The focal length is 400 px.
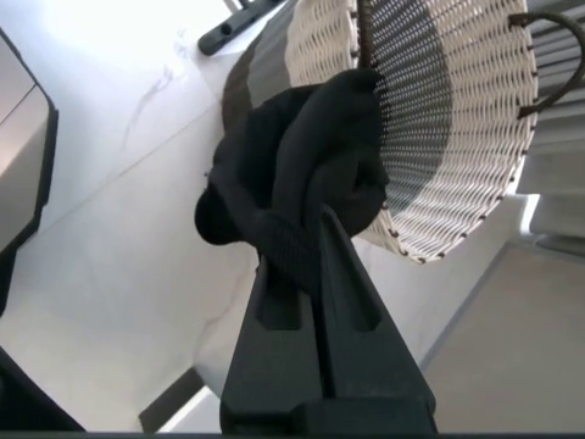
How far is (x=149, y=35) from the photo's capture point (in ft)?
2.51

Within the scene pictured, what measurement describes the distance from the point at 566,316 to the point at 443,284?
13.23 inches

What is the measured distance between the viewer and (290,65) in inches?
22.25

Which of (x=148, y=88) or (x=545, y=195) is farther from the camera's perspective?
(x=545, y=195)

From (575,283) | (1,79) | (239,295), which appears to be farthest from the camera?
(575,283)

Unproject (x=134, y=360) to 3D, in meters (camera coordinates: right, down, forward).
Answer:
(-0.328, 0.294, 0.804)

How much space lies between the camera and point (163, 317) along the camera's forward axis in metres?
0.83

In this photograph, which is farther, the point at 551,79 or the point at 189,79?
the point at 551,79

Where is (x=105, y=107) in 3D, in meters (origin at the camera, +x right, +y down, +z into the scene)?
(-0.357, -0.214, 0.734)

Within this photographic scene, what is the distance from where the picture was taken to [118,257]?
0.77m

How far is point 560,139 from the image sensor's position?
3.800 feet

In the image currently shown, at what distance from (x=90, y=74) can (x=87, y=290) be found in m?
0.41

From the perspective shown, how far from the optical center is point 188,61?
2.654 ft

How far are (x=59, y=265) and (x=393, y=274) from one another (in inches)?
34.14

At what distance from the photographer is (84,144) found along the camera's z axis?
720mm

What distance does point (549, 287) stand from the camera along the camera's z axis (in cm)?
125.8

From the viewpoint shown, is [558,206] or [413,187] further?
[558,206]

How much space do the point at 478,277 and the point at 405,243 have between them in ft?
2.97

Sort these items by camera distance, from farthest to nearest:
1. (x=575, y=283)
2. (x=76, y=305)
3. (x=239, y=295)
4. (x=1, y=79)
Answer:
(x=575, y=283), (x=239, y=295), (x=76, y=305), (x=1, y=79)

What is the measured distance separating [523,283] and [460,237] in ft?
2.90

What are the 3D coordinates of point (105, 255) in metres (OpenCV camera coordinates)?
(-0.367, 0.071, 0.756)

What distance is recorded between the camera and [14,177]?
0.46 m

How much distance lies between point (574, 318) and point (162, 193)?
118.0 cm
